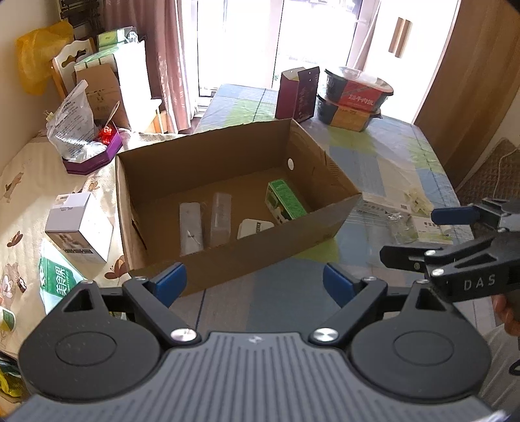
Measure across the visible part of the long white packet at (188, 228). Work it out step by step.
Actual span ≈ 3.9 cm
Endpoints: (179, 229), (202, 228)
Apparent span = √((202 − 179)² + (229 − 228)²) = 23 px
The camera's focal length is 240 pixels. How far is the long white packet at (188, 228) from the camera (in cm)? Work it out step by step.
Distance = focal length × actual span / apparent span = 240 × 3.9 / 23 = 40.7 cm
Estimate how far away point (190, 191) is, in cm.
47.2
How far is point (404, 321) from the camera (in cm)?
5.8
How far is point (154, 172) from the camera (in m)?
0.398
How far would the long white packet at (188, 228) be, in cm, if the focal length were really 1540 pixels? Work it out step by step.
Distance = focal length × actual span / apparent span = 1540 × 3.9 / 23 = 261.1 cm
